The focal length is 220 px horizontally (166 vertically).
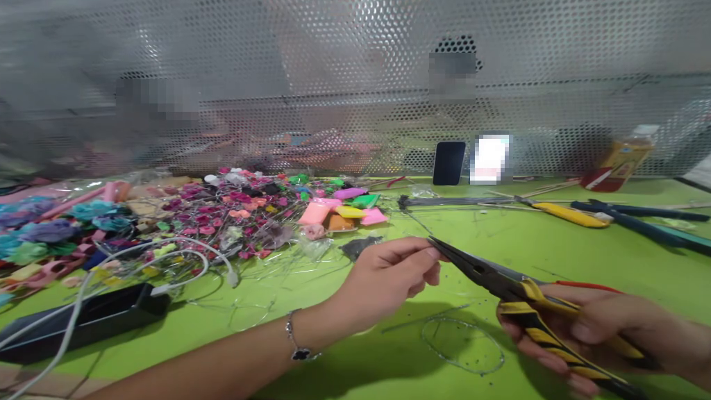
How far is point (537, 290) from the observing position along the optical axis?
0.528ft

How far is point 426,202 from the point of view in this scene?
0.511 m

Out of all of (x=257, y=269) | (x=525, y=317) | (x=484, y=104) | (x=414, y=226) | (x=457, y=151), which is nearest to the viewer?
(x=525, y=317)

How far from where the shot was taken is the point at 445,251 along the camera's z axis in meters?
0.194

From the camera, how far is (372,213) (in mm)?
456

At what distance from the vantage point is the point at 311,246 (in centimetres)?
38.5

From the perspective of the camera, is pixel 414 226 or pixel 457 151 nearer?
pixel 414 226

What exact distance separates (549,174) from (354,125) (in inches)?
31.86

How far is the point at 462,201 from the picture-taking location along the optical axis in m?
0.499

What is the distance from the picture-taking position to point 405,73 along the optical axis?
0.954 metres

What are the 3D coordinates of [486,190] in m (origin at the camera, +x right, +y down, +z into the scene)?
(0.339, -0.031, 0.538)

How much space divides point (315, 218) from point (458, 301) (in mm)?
318

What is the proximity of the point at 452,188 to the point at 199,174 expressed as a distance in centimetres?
78.6

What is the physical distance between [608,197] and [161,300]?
914 mm

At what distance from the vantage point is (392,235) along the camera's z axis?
409mm

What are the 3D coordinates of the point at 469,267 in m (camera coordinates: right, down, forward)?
(0.102, 0.080, 0.181)

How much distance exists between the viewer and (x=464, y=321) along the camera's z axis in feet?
0.777

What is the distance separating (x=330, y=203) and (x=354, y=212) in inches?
3.15

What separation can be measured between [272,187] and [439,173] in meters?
0.413

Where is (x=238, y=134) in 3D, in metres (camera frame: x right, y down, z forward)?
(-0.458, -0.342, 0.944)

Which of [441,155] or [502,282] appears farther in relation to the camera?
[441,155]

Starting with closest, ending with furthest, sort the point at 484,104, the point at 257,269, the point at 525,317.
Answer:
the point at 525,317 → the point at 257,269 → the point at 484,104

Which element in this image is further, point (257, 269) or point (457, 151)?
point (457, 151)
